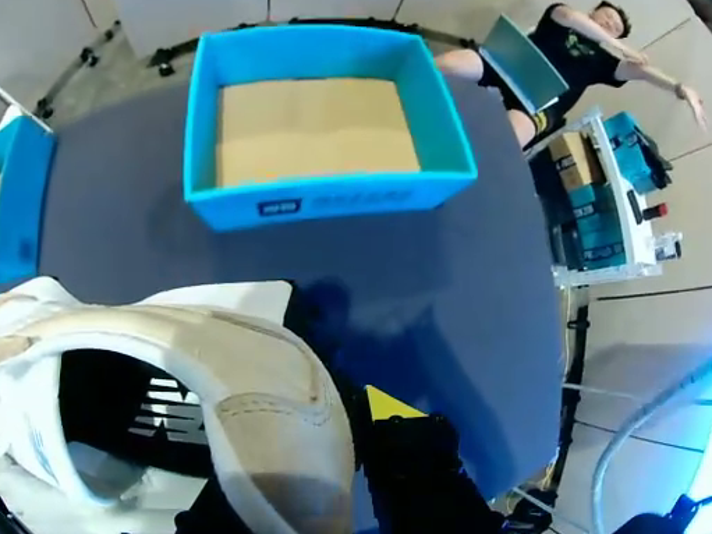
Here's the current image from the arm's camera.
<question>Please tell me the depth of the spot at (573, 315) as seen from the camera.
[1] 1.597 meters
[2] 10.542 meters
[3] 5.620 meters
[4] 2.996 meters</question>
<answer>1</answer>
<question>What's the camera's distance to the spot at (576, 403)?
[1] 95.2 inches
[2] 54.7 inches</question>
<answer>2</answer>
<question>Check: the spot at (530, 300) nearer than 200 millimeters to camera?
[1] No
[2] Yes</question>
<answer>1</answer>
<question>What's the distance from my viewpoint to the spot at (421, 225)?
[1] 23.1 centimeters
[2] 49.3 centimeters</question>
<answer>2</answer>
